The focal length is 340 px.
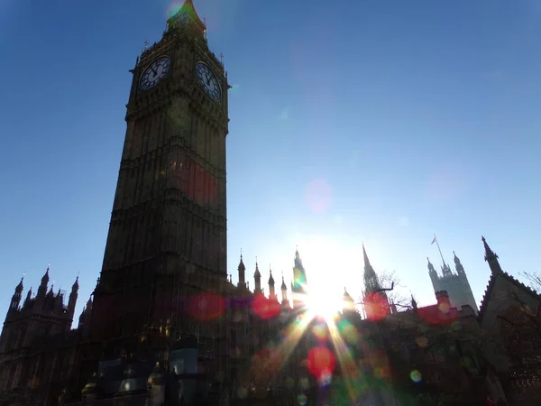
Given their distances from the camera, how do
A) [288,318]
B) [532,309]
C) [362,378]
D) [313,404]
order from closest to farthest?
[313,404] < [362,378] < [532,309] < [288,318]

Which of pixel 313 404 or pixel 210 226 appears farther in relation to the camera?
pixel 210 226

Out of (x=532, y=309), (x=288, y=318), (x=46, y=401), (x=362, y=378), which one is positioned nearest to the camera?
(x=362, y=378)

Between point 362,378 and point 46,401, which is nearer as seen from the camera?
point 362,378

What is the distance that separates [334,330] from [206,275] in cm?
3484

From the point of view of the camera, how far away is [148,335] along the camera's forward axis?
27906 millimetres

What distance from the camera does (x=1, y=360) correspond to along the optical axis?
54094 mm

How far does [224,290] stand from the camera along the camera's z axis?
36031 mm

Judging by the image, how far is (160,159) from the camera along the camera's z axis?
3800 centimetres

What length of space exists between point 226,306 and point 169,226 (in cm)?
1021

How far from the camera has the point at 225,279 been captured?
1449 inches

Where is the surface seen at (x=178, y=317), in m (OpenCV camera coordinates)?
(-7.86, 9.80, 29.30)

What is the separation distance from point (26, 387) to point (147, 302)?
35540 millimetres

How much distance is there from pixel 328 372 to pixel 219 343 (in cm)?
2050

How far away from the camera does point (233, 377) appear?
3472 centimetres

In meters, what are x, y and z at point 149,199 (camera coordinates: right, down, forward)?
(-12.86, -0.33, 36.16)

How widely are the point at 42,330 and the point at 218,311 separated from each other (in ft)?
132

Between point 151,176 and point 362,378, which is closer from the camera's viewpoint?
point 362,378

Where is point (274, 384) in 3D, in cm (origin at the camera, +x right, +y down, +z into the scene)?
(51, 2266, 4253)

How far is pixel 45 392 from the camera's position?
45.2 meters

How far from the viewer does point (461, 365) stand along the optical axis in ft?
71.1

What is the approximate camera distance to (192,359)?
20281 millimetres

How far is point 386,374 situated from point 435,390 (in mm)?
2747
